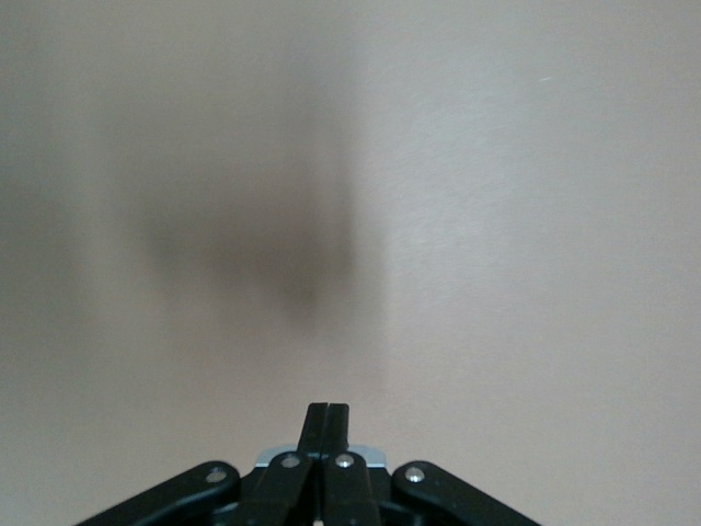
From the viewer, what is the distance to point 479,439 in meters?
0.255

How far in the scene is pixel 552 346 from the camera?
239 millimetres

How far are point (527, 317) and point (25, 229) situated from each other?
28.5cm

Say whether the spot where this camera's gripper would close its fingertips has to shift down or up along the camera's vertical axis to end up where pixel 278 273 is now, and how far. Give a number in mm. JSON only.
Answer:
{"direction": "up", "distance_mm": 59}

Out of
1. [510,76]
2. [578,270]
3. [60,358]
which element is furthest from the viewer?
[60,358]

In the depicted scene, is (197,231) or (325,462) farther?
(197,231)

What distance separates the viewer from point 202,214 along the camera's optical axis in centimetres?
23.1

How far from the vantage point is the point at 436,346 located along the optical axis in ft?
0.798

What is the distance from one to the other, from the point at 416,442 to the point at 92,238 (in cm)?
22.4

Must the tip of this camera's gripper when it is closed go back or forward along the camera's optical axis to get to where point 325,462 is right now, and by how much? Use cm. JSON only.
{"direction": "back", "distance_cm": 4.6}

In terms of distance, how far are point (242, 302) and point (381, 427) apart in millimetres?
112

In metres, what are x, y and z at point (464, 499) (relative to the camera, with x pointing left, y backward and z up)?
(-0.026, -0.099, -0.054)

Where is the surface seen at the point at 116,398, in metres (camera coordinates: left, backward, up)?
(0.147, -0.260, -0.081)

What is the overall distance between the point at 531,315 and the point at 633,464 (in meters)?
0.119

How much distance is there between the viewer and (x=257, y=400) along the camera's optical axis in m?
0.254

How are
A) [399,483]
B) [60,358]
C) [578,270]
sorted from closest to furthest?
1. [399,483]
2. [578,270]
3. [60,358]

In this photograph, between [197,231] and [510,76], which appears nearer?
[510,76]

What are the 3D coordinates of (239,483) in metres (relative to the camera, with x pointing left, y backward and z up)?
(0.030, -0.112, -0.057)

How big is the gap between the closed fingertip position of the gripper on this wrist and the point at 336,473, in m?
0.054

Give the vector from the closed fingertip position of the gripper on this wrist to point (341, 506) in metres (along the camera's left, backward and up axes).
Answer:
(-0.008, 0.073, 0.011)

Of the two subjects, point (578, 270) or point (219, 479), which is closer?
point (219, 479)

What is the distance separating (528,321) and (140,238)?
222 mm

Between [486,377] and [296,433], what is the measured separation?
0.390 feet

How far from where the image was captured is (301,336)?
0.243 m

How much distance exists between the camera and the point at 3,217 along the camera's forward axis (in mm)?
233

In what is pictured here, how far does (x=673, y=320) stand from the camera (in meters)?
0.234

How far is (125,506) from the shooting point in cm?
9.8
